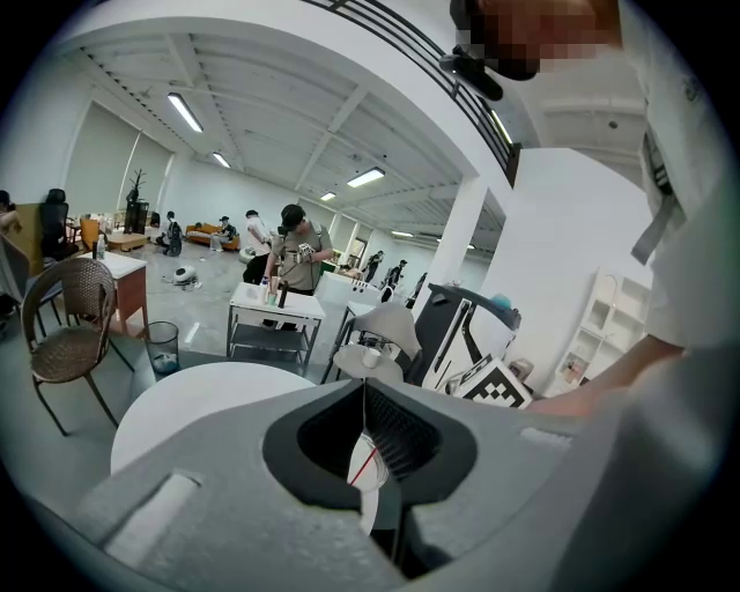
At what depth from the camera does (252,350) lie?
1.45 m

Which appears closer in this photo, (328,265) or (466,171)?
(466,171)

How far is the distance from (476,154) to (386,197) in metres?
2.68

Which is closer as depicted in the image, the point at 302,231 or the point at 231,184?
the point at 302,231

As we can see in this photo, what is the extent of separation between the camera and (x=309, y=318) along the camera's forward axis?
1331 millimetres

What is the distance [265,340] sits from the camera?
4.361 feet

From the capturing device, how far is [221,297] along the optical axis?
237.4cm

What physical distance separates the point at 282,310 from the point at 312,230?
806mm

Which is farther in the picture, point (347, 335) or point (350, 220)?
point (350, 220)

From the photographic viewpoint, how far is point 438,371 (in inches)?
45.28

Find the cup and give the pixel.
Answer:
[361, 459]

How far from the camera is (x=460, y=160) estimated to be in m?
1.44

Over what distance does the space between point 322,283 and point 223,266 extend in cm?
254.1

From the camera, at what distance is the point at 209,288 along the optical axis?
7.995 feet

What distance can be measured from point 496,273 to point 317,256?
92.85 inches

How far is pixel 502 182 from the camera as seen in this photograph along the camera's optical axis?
5.887 feet

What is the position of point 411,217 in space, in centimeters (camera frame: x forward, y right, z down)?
(456.1, 124.3, -214.6)

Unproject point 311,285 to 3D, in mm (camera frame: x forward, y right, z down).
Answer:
(1726, -559, -97)
